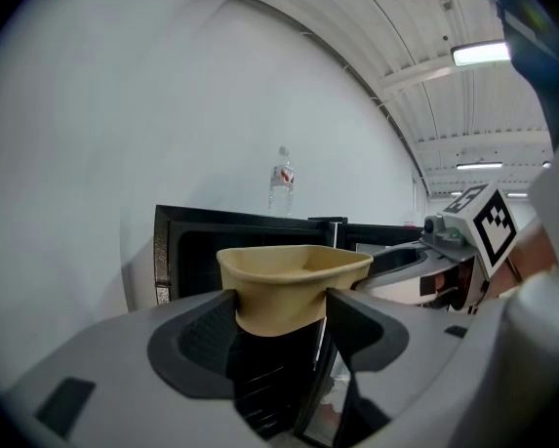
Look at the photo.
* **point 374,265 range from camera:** 18 centimeters
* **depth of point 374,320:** 5 centimeters
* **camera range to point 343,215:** 97 centimeters
